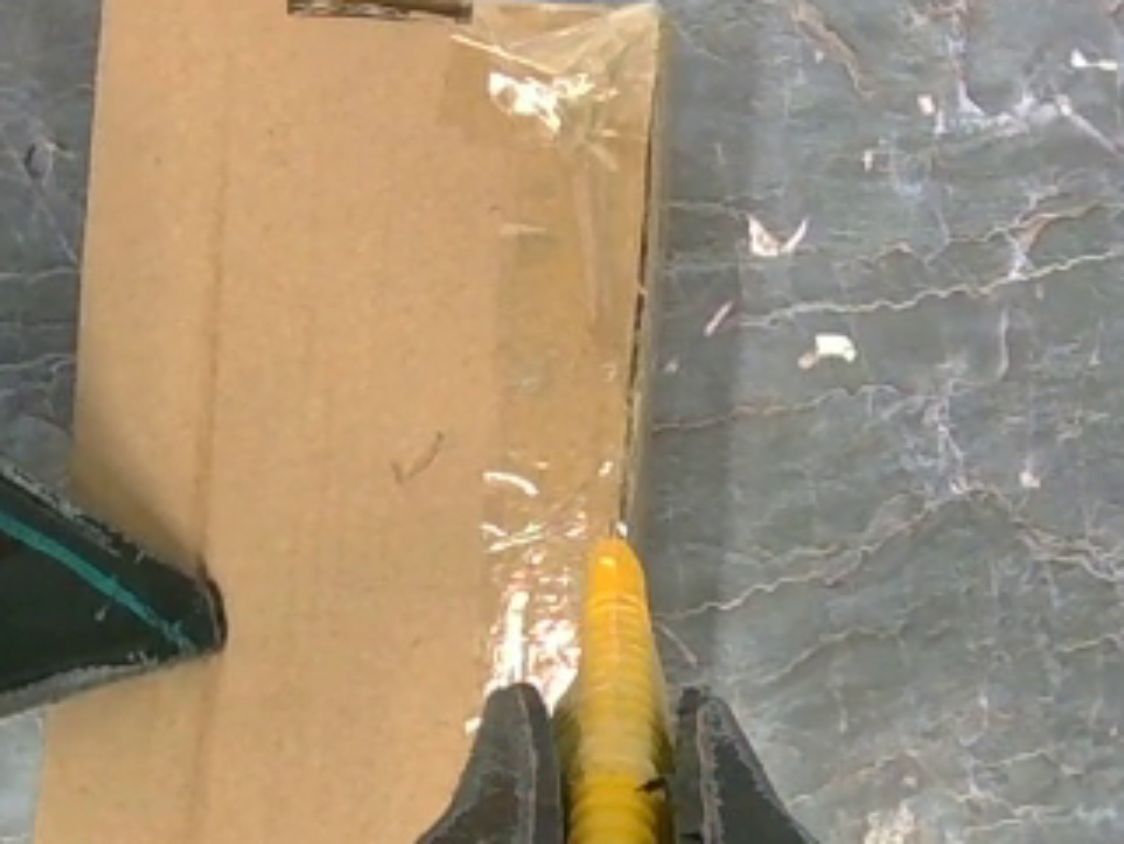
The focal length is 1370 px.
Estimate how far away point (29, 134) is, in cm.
27.0
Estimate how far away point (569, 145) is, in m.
0.220
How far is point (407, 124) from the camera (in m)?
0.219
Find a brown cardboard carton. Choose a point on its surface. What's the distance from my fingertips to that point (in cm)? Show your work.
Where the fingertips would meet: pixel (624, 733), depth ≈ 14.9 cm
Brown cardboard carton: pixel (376, 239), depth ≈ 21.8 cm
Ahead = object depth - fingertip depth = 21.8 - 14.9 = 6.9 cm
Right of the fingertips ≈ -4.1 cm
Down from the fingertips ≈ -7.0 cm
Distance = √(ahead² + right² + down²) = √(6.9² + (-4.1)² + (-7.0)²) = 10.6 cm
